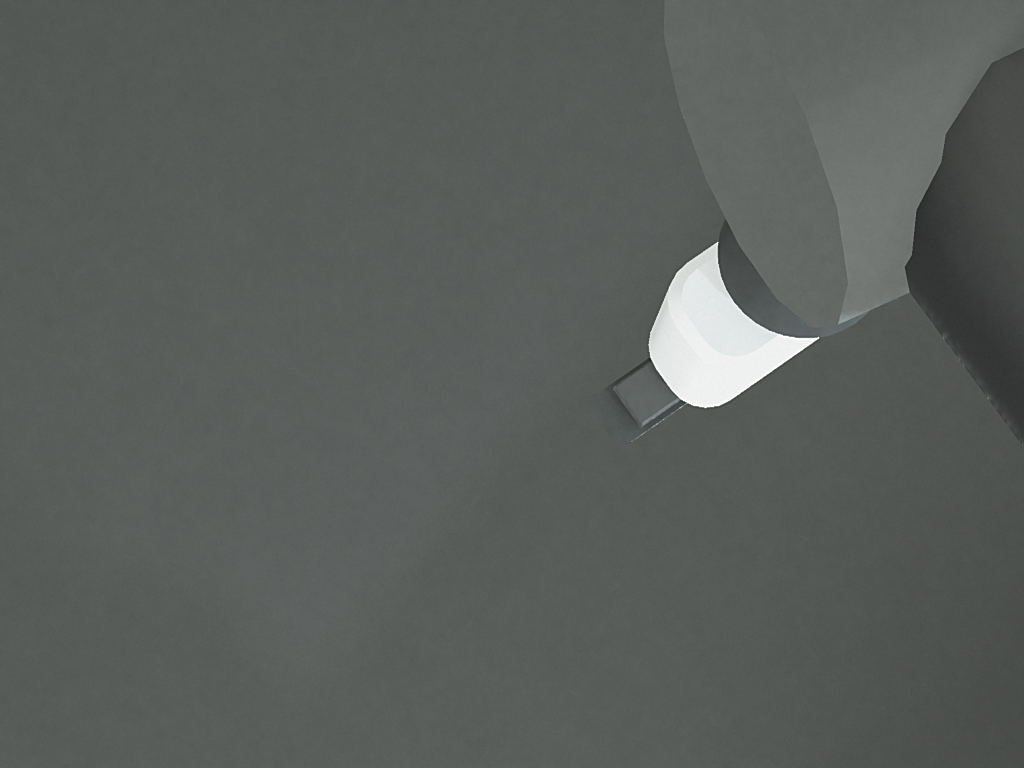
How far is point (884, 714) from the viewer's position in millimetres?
1346

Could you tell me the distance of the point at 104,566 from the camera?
54.27 inches

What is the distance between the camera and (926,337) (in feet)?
4.66

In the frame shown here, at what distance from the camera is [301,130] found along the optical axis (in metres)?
1.47

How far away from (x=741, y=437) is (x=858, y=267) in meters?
1.20

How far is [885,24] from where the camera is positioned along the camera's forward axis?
21.0 centimetres

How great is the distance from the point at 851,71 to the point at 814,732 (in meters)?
1.21

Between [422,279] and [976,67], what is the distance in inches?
48.72

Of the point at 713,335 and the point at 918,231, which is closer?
the point at 918,231

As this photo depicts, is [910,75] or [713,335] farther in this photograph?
[713,335]

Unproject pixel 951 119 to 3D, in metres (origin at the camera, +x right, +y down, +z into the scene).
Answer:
(0.062, -0.038, 0.211)

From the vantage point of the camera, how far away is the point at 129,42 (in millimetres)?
1491

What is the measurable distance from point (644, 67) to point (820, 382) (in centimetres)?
36.1

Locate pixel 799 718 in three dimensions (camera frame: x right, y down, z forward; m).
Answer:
(0.261, 0.304, 1.346)

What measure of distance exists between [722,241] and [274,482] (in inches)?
42.97

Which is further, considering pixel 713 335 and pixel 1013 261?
pixel 713 335

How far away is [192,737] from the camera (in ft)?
4.41

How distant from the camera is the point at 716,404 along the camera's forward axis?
40.4cm

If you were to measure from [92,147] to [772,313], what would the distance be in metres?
1.25

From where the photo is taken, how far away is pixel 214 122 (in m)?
1.47

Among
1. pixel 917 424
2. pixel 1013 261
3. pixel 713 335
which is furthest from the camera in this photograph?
pixel 917 424

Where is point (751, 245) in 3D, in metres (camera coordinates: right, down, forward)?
(0.042, -0.024, 0.259)

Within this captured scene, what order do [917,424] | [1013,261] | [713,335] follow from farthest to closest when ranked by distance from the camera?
[917,424]
[713,335]
[1013,261]
